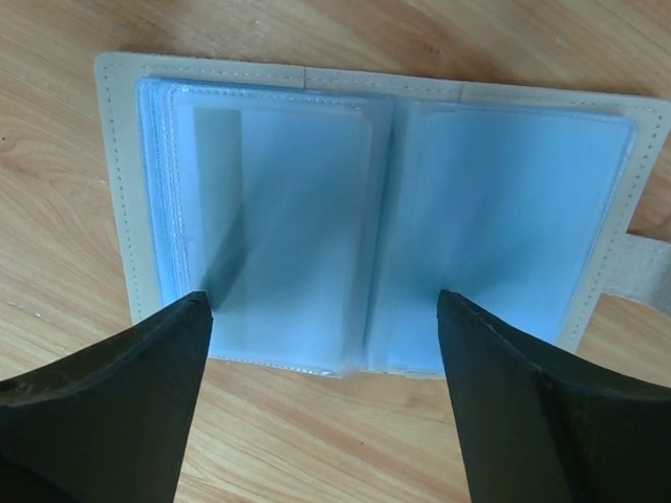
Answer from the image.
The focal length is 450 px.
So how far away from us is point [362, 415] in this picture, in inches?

Approx. 7.2 in

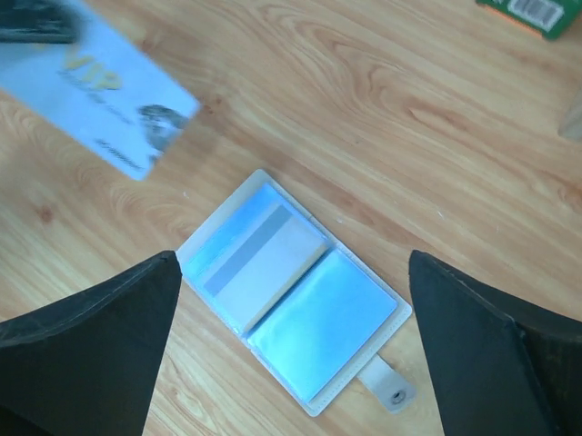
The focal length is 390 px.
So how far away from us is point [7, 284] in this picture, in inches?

Approx. 12.9 in

